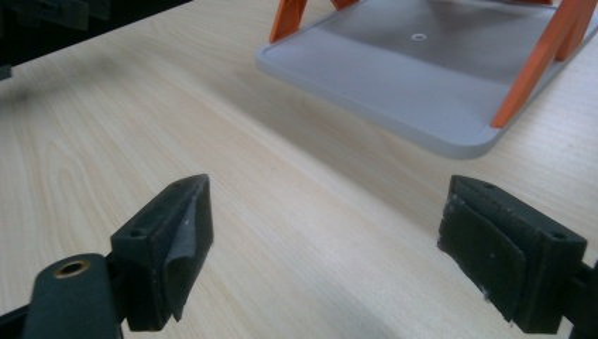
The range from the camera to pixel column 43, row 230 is 199mm.
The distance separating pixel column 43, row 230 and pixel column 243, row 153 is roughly 140mm.
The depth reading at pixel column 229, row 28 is 409mm.
